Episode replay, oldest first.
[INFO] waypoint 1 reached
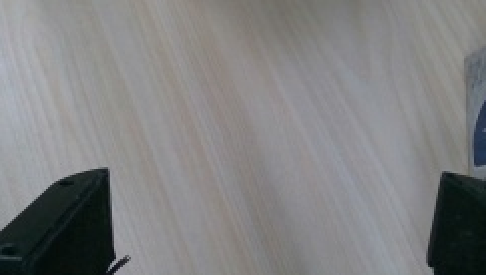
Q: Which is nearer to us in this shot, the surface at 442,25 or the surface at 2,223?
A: The surface at 2,223
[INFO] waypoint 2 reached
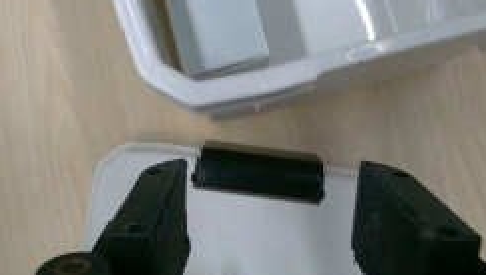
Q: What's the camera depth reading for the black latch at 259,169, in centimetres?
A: 23.2cm
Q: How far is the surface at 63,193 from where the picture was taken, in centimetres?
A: 25.3cm
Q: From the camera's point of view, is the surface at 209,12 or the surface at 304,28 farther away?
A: The surface at 304,28
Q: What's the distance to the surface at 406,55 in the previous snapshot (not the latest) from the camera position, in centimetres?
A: 26.5cm
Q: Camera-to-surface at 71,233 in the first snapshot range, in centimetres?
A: 7.6cm
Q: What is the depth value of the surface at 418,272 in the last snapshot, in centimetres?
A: 7.3cm
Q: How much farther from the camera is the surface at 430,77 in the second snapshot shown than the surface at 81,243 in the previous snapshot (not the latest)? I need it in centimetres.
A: 18.9cm
